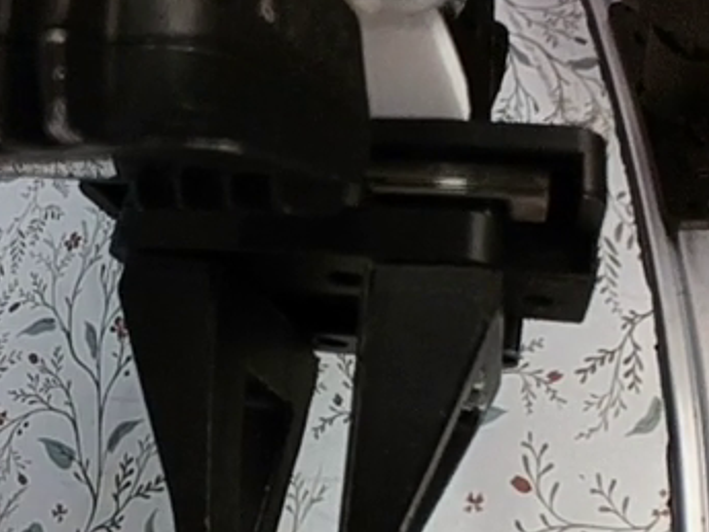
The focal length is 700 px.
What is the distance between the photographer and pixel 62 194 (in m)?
0.504

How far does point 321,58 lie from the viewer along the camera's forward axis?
6.7 cm

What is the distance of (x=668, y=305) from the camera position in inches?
14.51

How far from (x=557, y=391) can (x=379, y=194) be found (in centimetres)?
27.3

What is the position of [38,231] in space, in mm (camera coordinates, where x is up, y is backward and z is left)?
(30, -492, 237)

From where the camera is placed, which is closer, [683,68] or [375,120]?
[375,120]

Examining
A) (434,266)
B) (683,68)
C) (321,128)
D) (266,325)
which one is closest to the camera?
(321,128)

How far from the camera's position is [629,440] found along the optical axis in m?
0.336

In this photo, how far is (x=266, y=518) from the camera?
5.70 inches

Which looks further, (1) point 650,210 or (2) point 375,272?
(1) point 650,210

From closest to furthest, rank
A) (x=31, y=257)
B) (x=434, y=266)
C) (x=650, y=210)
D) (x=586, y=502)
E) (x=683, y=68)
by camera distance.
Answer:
(x=434, y=266) → (x=586, y=502) → (x=683, y=68) → (x=650, y=210) → (x=31, y=257)

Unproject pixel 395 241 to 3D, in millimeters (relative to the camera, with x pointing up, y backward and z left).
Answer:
(4, -111, -7)

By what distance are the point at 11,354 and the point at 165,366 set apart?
378mm

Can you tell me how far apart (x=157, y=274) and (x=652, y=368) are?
0.309 metres

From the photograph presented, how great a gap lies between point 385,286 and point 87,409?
349 mm

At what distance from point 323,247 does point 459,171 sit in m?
0.027

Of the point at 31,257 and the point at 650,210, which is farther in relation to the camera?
the point at 31,257

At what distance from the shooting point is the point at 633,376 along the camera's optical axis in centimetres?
35.3

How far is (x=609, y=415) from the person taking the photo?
345 mm

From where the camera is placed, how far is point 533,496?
33.1cm

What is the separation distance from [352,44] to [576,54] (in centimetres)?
45.0

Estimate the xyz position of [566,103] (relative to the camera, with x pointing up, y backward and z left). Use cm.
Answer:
(11.1, -45.6, -14.4)

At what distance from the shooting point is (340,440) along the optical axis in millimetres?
366
